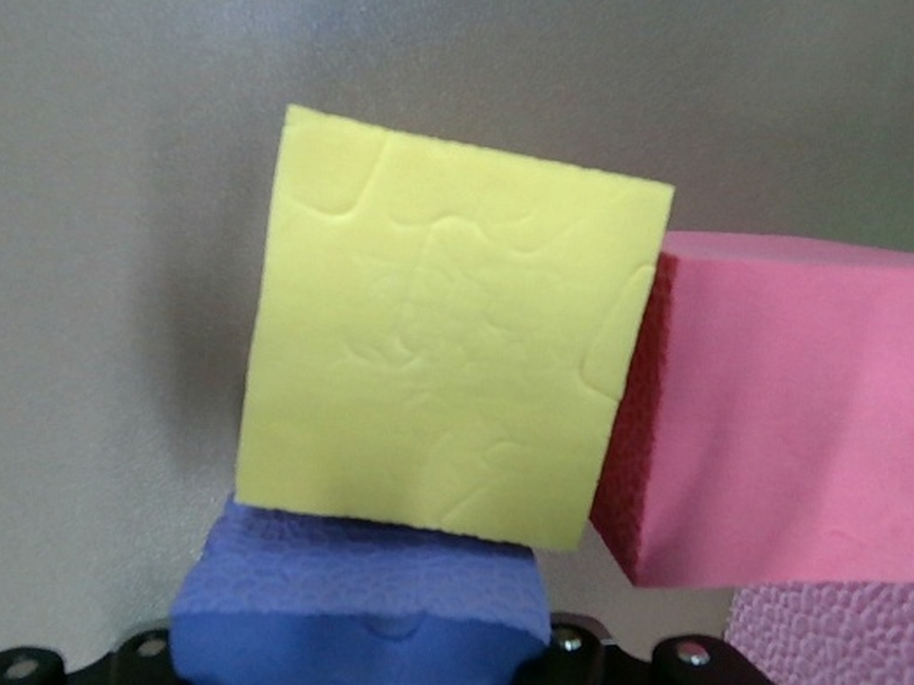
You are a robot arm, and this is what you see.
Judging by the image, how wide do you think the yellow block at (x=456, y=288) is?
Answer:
The true width of the yellow block at (x=456, y=288) is 0.056m.
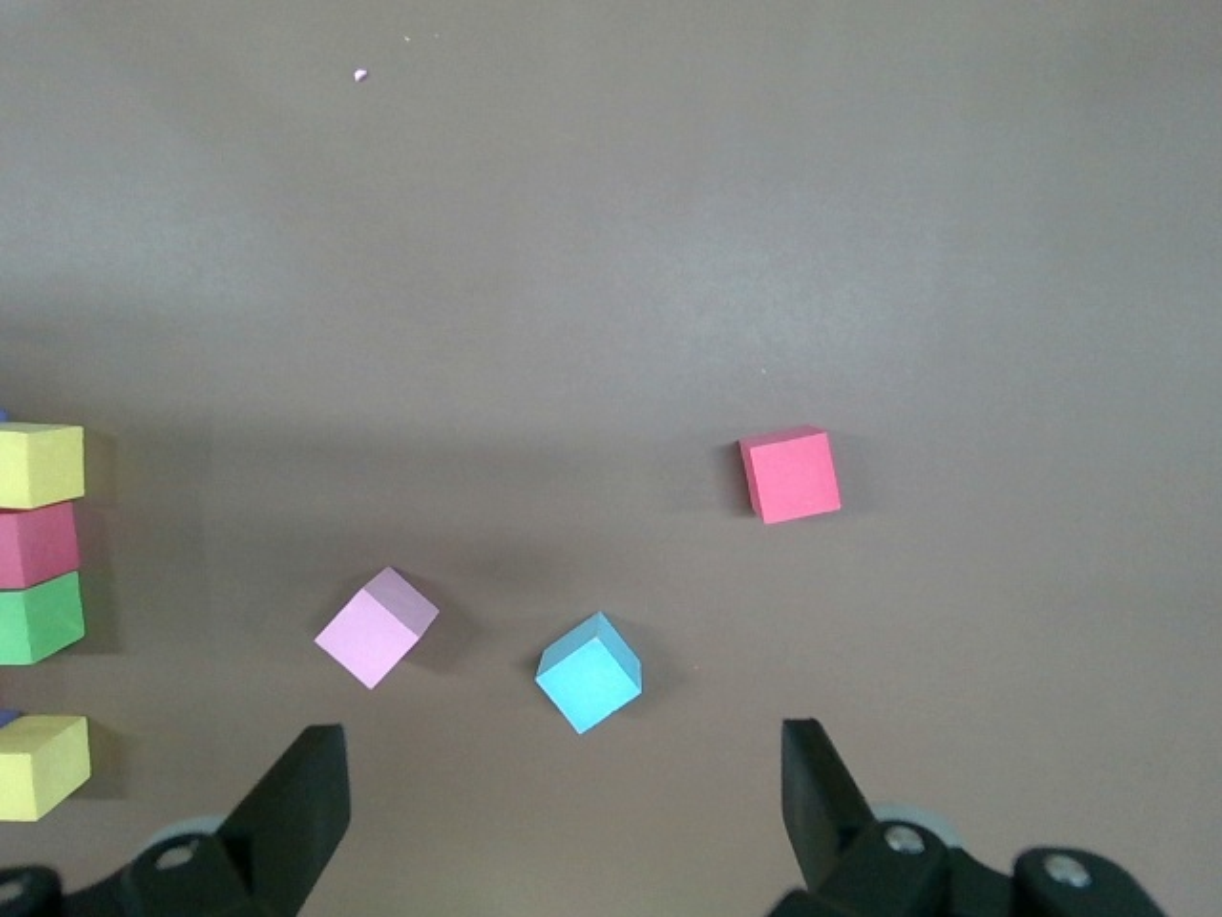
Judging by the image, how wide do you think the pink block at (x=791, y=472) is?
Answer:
The true width of the pink block at (x=791, y=472) is 0.064m.
